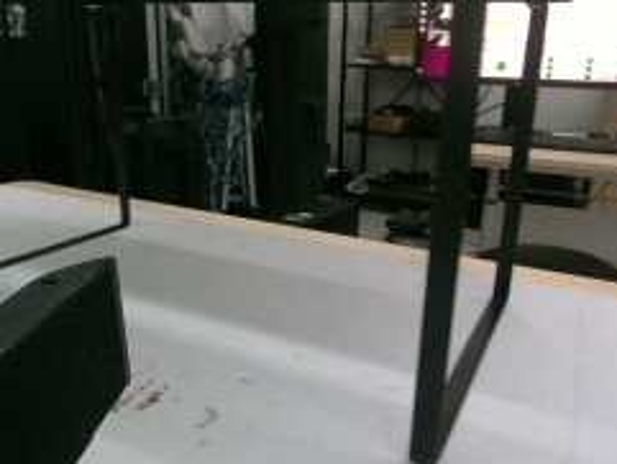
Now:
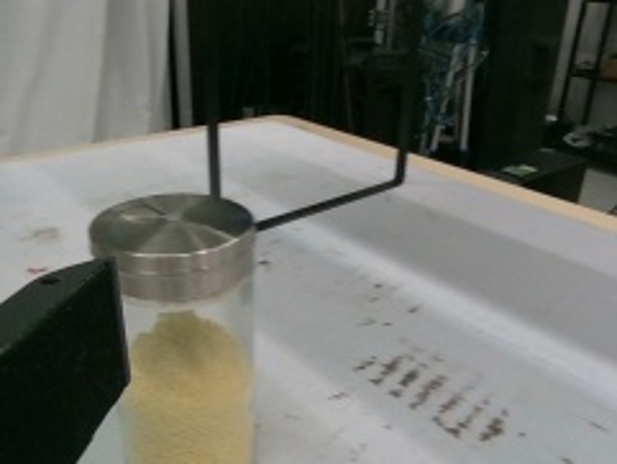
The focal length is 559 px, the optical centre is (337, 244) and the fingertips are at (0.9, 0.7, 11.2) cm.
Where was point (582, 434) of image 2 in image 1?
[229, 389]
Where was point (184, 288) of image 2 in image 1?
out of view
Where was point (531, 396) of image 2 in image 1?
[194, 370]
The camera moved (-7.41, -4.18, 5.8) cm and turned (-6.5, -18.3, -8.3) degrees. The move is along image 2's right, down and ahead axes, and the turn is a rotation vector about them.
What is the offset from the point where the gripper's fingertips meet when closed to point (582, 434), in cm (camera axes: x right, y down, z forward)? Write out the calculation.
Same point in image 1: (229, 389)
Lens distortion: small
Without the rotation = (229, 389) rotated by (6.5, 18.3, 8.3) degrees = (395, 317)
Parallax in x = 395 − 582 = -187 px
Pixels from centre = 395 − 337 = 58 px
Depth = (focal length × move right − pixels from centre × move ahead) / parallax = (559 × (-7.41) − 58 × 5.8) / (-187) = (-4142.19 − 336.4) / (-187) = -4478.59 / (-187) = 23.9 cm
Right of the camera = (x − centre x) × depth / focal length = (582 − 337) × 23.9 / 559 = 10.5 cm
Down from the camera = (y − centre y) × depth / focal length = (434 − 244) × 23.9 / 559 = 8.1 cm
From the fingertips = (right, down, depth) − fingertips = (10.5, 8.1, 23.9) − (0.9, 0.7, 11.2) = (9.6, 7.4, 12.7) cm
Between the fingers? no
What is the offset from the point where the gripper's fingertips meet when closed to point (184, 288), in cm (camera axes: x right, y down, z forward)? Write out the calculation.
Same point in image 1: out of view, so can't triangulate
Depth ≈ 15.3 cm
Right of the camera = (x − centre x) × depth / focal length = (184 − 337) × 15.3 / 559 = -4.2 cm
Down from the camera = (y − centre y) × depth / focal length = (288 − 244) × 15.3 / 559 = 1.2 cm
From the fingertips = (right, down, depth) − fingertips = (-4.2, 1.2, 15.3) − (0.9, 0.7, 11.2) = (-5.1, 0.5, 4.1) cm
Between the fingers? no
